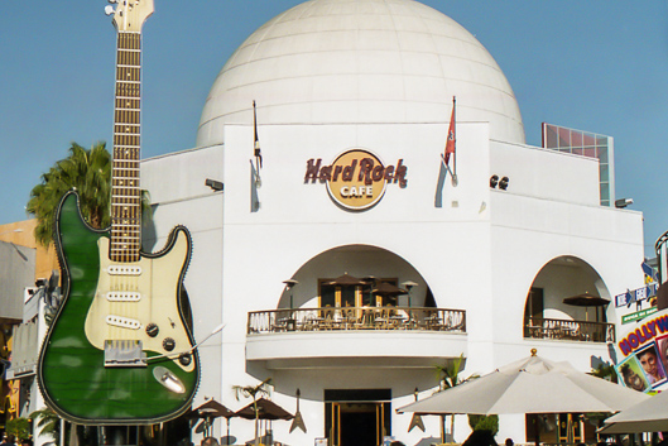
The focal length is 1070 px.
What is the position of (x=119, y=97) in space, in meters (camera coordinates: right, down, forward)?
(-5.12, -2.98, 25.26)

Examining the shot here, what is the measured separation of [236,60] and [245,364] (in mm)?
13824

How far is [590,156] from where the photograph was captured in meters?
43.6

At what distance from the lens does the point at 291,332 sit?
109 ft

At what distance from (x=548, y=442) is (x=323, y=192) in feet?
37.9

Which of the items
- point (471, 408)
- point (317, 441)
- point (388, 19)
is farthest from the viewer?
point (388, 19)

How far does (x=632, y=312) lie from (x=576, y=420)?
4.20 metres

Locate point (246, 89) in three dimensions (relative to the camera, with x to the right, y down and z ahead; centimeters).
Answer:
(-335, -514, 4080)

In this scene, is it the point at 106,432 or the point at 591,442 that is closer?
the point at 106,432

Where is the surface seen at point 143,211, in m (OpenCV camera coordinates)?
(-6.75, -0.40, 37.57)

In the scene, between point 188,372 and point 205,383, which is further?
point 205,383

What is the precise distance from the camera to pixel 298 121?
1531 inches

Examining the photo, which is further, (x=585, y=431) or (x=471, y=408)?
(x=585, y=431)

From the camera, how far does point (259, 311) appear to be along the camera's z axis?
3432cm

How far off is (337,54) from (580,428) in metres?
16.0

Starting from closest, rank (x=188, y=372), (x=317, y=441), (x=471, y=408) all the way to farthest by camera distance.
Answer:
1. (x=471, y=408)
2. (x=188, y=372)
3. (x=317, y=441)

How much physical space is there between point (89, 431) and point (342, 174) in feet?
39.5

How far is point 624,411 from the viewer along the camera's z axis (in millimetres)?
11183

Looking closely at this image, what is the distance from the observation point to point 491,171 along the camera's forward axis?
3681 centimetres

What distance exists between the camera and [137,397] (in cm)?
2417

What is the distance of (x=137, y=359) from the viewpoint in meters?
24.2

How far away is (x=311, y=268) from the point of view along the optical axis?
120 ft

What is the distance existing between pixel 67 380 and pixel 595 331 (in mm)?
20751
